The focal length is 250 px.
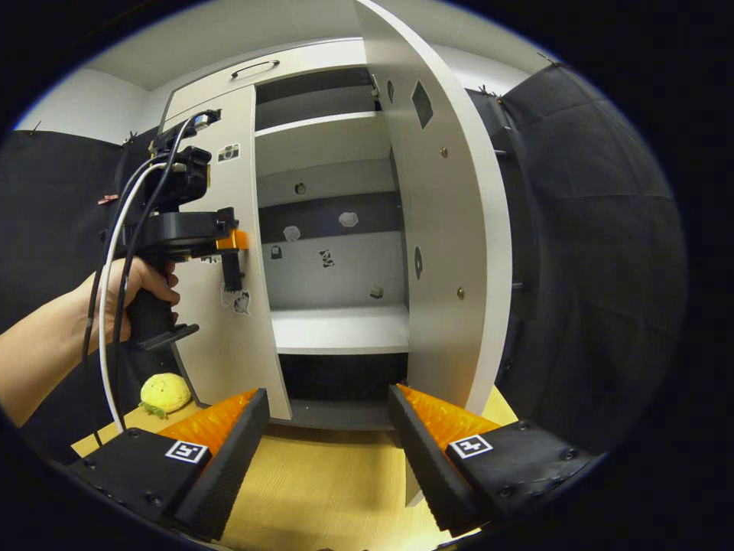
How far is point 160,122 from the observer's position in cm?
31.3

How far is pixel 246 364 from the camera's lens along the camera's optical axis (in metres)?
0.416

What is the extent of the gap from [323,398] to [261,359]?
210 mm

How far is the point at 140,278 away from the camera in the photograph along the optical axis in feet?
0.456

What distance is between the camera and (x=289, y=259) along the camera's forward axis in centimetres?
67.1

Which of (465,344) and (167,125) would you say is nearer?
(465,344)

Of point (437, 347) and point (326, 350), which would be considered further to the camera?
point (326, 350)

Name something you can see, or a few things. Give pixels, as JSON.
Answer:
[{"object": "worktop", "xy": [323, 497]}]

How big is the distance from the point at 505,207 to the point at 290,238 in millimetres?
626

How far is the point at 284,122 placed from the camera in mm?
581

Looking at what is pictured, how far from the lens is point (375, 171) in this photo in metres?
0.617

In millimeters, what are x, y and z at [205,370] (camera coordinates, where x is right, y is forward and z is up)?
(-358, 430, -247)

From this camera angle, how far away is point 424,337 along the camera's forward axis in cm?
27.7

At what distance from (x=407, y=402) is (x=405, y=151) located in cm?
28.8

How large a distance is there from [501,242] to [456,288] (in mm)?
60

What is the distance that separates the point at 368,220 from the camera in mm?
643

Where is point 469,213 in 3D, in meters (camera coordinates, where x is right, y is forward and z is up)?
(0.059, 0.127, 0.039)

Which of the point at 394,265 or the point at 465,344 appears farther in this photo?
the point at 394,265
